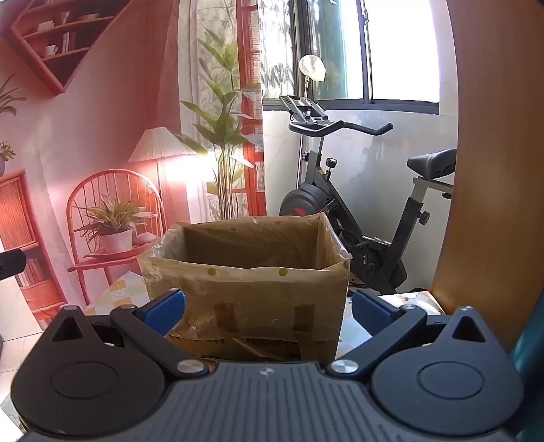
Point to a lined cardboard box, then give the depth in inches.
(255, 276), 13.0 in
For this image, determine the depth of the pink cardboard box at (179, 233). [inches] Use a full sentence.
I'd need a view that shows the pink cardboard box, and this one doesn't.
